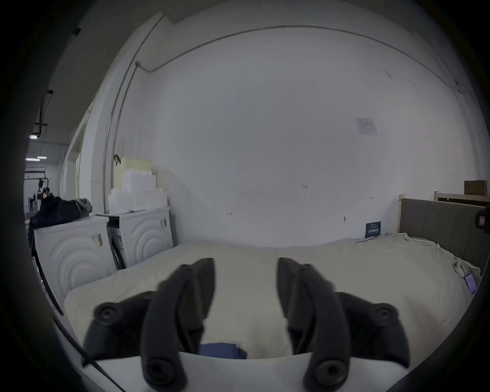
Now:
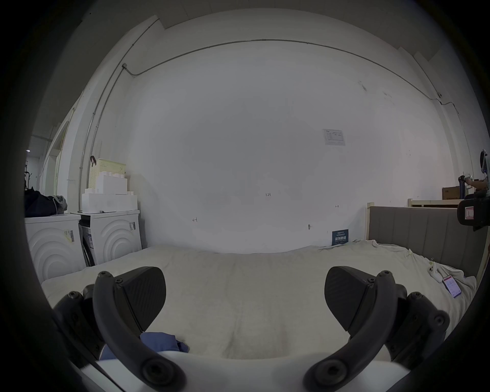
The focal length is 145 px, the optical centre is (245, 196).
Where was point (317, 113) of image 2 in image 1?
[347, 101]
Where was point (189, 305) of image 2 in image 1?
[239, 306]
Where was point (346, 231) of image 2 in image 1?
[378, 223]
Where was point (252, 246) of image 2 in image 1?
[288, 239]
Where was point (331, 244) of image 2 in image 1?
[364, 236]
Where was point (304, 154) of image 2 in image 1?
[338, 145]
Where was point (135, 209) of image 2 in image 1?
[165, 206]
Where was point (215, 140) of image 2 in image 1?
[246, 132]
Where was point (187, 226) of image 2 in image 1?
[221, 220]
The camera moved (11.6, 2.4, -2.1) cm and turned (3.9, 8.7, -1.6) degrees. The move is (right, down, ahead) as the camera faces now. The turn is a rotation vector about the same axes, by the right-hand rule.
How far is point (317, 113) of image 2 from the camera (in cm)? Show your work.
In image 1: (347, 101)
Lens distortion: too large to triangulate
Depth ≈ 112.2 cm
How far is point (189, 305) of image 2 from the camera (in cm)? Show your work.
In image 1: (239, 306)
Lens distortion: too large to triangulate
Depth ≈ 42.8 cm
